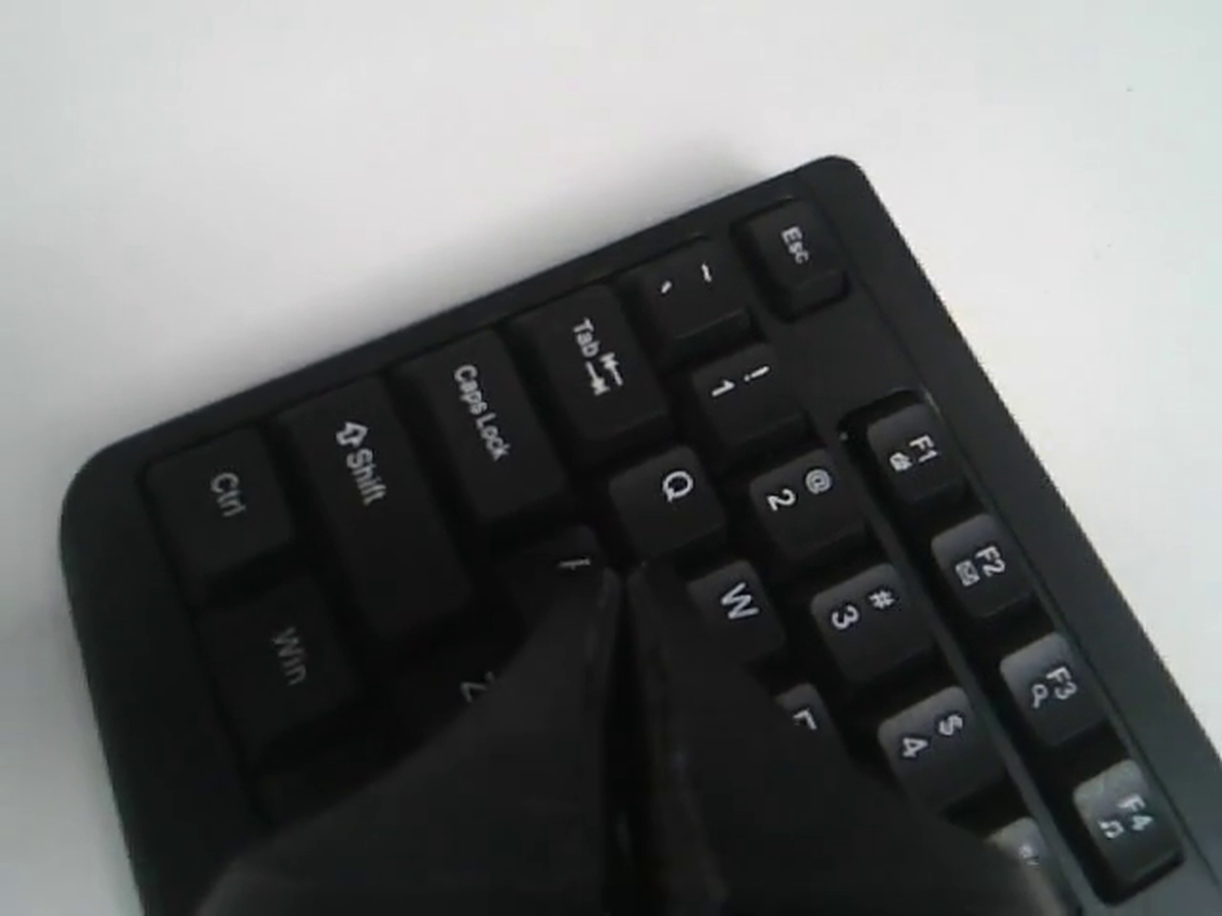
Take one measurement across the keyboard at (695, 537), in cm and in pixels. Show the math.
Actual size: about 15.1 cm
Opposite edges: (62, 537), (1083, 537)
Size in the image = 1083 - 62 = 1021 px
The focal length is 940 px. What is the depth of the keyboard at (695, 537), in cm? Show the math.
Distance = focal length * actual size / size in the image = 940 * 15.1 / 1021 = 13.9 cm
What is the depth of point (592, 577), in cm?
11.2
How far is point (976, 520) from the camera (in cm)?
14.1
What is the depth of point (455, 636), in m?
0.132
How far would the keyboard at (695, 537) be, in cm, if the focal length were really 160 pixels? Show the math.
Distance = focal length * actual size / size in the image = 160 * 15.1 / 1021 = 2.4 cm
